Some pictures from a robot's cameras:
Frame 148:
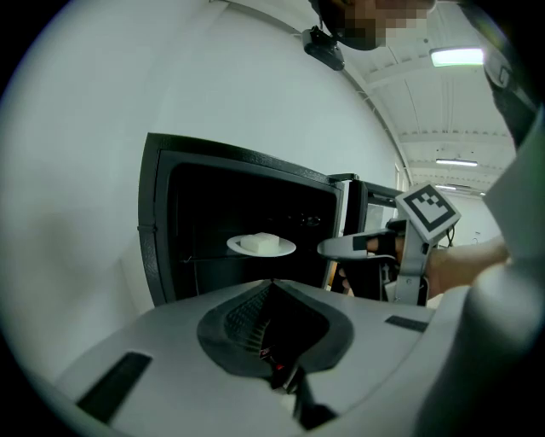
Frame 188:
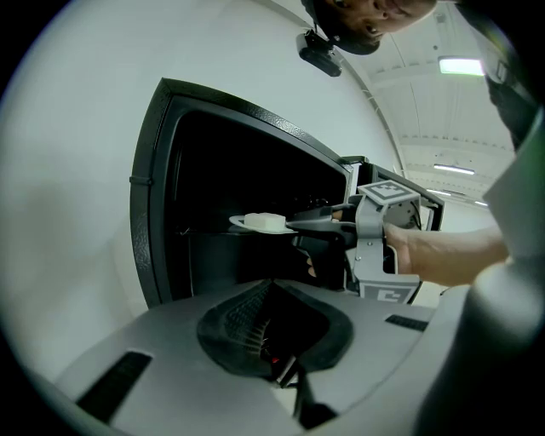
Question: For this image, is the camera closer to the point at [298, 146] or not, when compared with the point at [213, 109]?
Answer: Nope

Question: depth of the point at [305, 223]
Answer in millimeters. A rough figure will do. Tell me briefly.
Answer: It's about 180 mm away.

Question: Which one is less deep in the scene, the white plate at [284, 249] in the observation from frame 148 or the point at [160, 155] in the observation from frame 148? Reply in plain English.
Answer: Going with the point at [160, 155] in the observation from frame 148.

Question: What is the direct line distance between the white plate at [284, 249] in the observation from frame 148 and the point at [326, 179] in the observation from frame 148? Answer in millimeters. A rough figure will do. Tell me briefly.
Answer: Around 172 mm.

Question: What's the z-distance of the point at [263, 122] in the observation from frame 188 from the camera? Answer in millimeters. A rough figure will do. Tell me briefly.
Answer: The depth is 138 mm.

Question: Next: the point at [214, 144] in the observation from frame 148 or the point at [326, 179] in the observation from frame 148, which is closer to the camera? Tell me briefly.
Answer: the point at [214, 144] in the observation from frame 148

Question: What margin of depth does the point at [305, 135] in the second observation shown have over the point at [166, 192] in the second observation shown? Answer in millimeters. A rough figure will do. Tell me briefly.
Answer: 58 mm, approximately.

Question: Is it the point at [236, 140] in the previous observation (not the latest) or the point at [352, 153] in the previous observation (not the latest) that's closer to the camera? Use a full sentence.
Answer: The point at [236, 140] in the previous observation (not the latest) is nearer the lens.

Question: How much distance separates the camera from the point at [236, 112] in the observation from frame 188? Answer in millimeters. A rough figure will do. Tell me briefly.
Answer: Close to 120 mm.

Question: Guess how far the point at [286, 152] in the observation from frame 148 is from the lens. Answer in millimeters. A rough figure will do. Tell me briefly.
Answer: It's 744 mm away.

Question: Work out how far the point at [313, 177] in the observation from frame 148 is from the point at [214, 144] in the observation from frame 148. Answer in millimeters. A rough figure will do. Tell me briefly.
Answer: It's about 174 mm.

